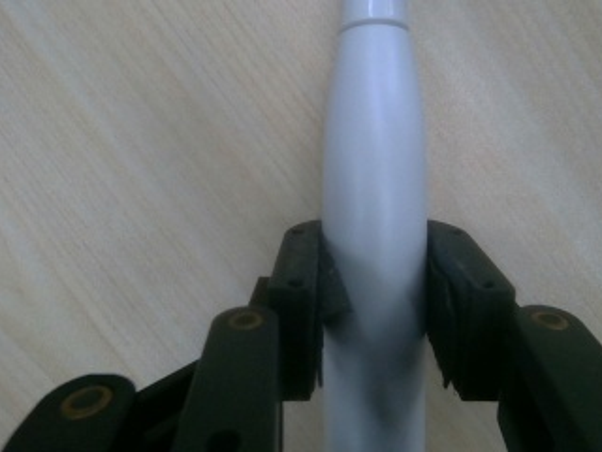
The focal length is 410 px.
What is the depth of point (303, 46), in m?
0.107
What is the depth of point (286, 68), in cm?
10.8
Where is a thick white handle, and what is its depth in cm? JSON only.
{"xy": [375, 159], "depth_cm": 8.2}
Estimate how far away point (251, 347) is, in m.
0.062
